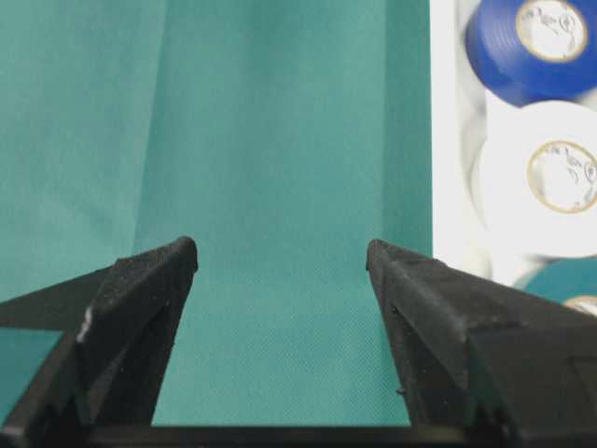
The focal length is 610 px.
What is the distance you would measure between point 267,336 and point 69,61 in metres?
0.164

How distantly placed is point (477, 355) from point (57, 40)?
10.85 inches

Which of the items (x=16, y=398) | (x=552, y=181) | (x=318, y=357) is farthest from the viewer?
(x=552, y=181)

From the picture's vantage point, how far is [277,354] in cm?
27.1

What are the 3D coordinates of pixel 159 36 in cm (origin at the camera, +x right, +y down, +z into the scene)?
(-6.7, -9.7, 30.1)

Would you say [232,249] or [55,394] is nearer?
[55,394]

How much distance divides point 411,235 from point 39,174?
176 mm

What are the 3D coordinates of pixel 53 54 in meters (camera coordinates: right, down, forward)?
(-0.117, -0.087, 0.294)

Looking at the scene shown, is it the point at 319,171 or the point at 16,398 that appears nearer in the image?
the point at 16,398

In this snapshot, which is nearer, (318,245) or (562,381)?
(562,381)

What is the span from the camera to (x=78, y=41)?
0.974 feet

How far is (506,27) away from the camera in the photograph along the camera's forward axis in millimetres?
297

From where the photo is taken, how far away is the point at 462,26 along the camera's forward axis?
316 millimetres

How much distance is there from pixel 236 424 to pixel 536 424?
20.1 centimetres

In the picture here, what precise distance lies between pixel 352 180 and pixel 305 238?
0.037 metres

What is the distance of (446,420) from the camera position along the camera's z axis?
0.378 ft

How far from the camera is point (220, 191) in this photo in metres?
0.286

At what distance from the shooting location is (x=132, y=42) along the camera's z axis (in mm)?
299

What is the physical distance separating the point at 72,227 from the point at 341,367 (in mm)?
138

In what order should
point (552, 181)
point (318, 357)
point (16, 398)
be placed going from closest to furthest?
point (16, 398) < point (318, 357) < point (552, 181)

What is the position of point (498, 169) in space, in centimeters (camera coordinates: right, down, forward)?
(9.5, -2.9, 28.2)

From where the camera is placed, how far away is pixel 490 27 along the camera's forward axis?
0.972 feet

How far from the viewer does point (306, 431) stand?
0.273 ft
